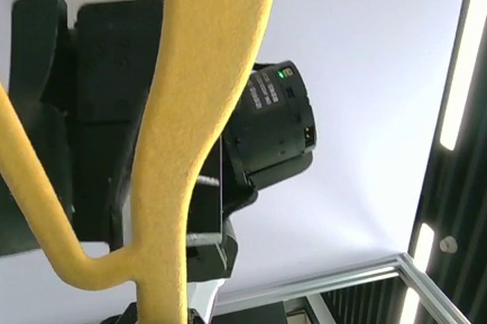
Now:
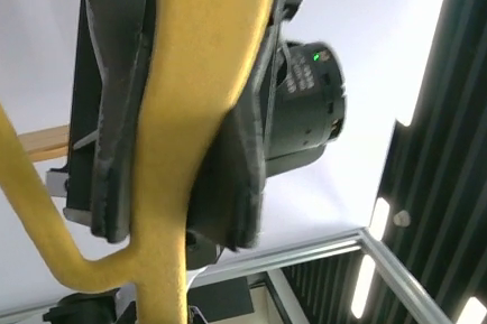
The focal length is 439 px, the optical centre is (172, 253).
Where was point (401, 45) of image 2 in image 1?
[433, 74]
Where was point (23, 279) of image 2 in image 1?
[64, 302]
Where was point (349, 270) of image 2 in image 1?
[393, 298]
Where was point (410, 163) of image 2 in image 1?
[455, 187]
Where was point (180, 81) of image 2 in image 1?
moved
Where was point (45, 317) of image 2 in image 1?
out of view
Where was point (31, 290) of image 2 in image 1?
[73, 313]
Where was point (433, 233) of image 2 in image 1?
[483, 260]
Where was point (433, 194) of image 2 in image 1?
[482, 219]
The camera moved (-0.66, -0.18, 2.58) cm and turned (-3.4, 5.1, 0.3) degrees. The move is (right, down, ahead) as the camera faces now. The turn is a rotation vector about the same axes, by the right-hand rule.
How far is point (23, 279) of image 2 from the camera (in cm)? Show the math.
Match in image 1: (64, 302)
Lens distortion: small
Corrected for the turn = (64, 302) rotated by (3.4, -5.1, -0.3) degrees = (22, 277)
Shift in y = 277 − 279 = -2 px, too small to triangulate
Estimated depth ≈ 86.8 cm
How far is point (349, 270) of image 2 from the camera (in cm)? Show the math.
Match in image 1: (393, 298)
Lens distortion: small
Corrected for the turn = (393, 298) rotated by (3.4, -5.1, -0.3) degrees = (345, 270)
Shift in x = 345 − 349 = -4 px, too small to triangulate
Estimated depth ≈ 338.1 cm
